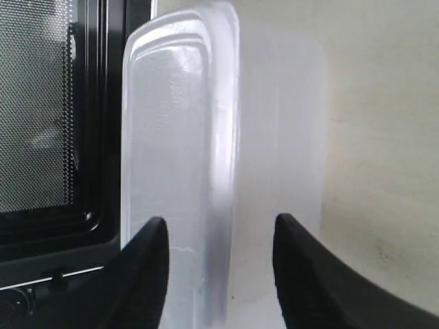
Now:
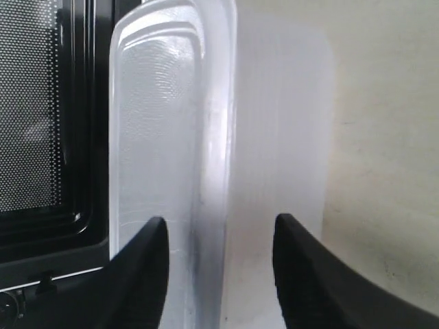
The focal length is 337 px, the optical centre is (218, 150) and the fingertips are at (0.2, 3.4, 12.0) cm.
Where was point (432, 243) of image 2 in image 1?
[420, 227]
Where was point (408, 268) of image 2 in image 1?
[400, 251]
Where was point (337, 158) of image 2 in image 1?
[331, 153]
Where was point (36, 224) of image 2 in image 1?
[48, 223]
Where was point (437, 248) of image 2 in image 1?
[424, 231]
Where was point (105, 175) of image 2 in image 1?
[117, 176]
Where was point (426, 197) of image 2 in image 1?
[414, 186]
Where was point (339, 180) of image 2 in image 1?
[335, 172]
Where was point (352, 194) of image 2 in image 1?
[347, 184]
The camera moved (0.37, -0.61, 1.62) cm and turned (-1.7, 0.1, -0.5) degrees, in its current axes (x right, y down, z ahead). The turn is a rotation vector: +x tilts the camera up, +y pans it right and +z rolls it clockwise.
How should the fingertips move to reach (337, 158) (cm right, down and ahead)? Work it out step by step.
In image 1: (331, 153)
Lens distortion: small
With the camera's turn undone = (331, 153) rotated by (1.7, -0.1, 0.5) degrees = (330, 144)
Shift in y = 144 - 158 = -14 px
Pixels from centre = 144 - 150 = -6 px
Depth = (focal length * move down - pixels from centre * move ahead) / shift = (337 * (-0.61) - (-6) * 1.62) / (-14) = (-205.57 - (-9.72)) / (-14) = -195.85 / (-14) = 14.0 cm
Right of the camera = (x - centre x) * depth / focal length = (337 - 218) * 14.0 / 337 = 4.9 cm
Down from the camera = (y - centre y) * depth / focal length = (158 - 150) * 14.0 / 337 = 0.3 cm
Offset = (right, down, depth) - fingertips = (4.9, 0.3, 14.0) - (0.2, 3.4, 12.0) = (4.7, -3.1, 2.0) cm
Would the fingertips close on that exact spot? no
